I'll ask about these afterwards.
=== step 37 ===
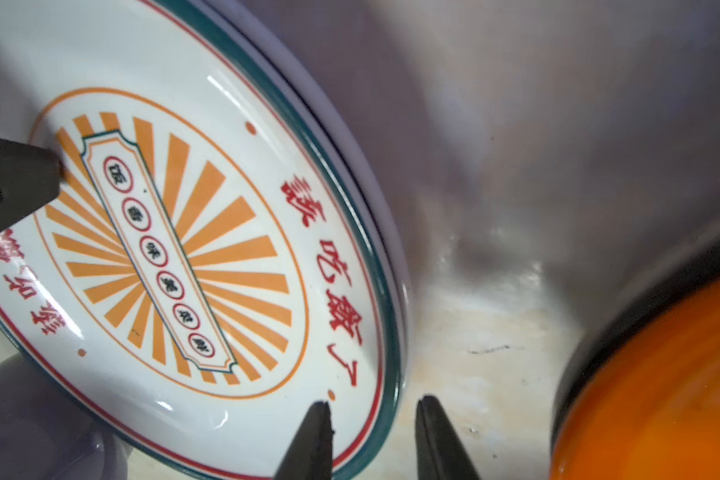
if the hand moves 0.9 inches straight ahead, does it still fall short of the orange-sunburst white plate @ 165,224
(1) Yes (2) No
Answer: 1
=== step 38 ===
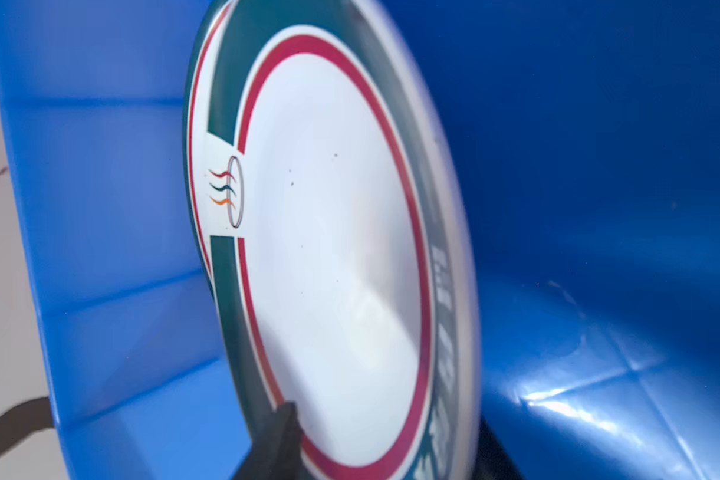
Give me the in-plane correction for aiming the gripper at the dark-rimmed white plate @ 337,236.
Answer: 0.4 inches to the left, 0.6 inches up
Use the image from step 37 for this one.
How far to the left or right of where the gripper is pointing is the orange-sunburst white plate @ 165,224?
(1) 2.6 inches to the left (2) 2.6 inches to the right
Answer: 1
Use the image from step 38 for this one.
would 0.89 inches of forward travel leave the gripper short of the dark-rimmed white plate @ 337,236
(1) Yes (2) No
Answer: 1
